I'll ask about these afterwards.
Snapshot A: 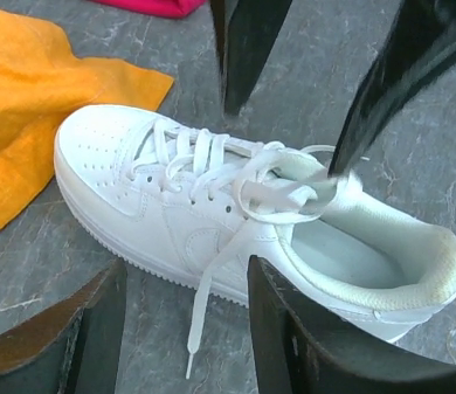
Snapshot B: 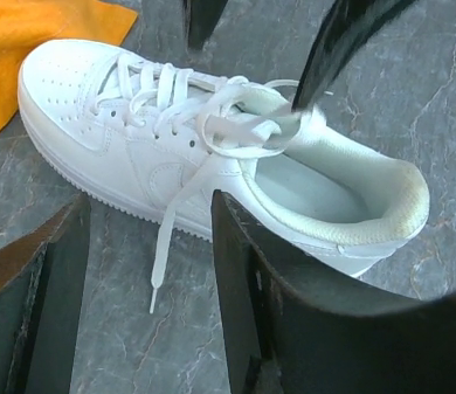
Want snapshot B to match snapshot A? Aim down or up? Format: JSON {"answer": "up"}
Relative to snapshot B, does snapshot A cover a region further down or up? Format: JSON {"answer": "up"}
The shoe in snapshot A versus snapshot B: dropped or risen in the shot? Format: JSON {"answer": "dropped"}
